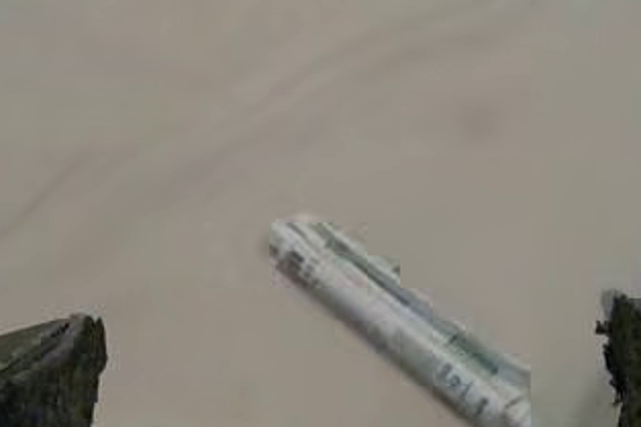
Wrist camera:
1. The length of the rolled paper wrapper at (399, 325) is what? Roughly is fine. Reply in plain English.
Around 154 mm long.
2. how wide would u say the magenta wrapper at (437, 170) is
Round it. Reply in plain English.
I'd need a view that shows the magenta wrapper, and this one doesn't.
